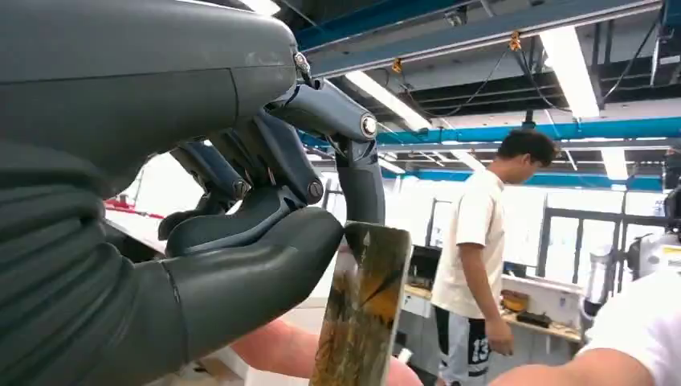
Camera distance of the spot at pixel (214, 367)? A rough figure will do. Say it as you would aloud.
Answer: seventy-six centimetres
